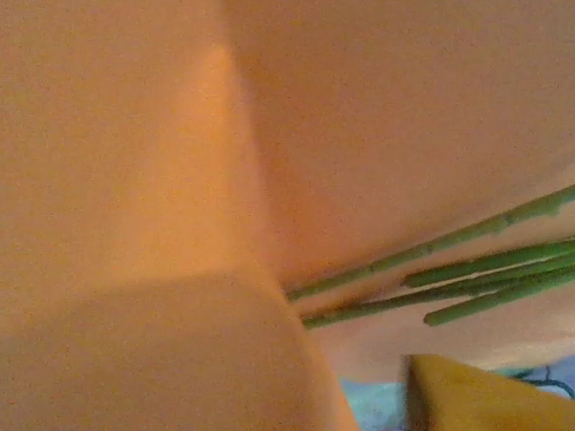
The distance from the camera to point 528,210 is 163 mm.
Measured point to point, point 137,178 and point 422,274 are 126 mm apart.
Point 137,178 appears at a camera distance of 113 mm.
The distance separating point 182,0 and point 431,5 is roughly 47 mm.
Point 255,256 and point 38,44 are 90 mm apart.
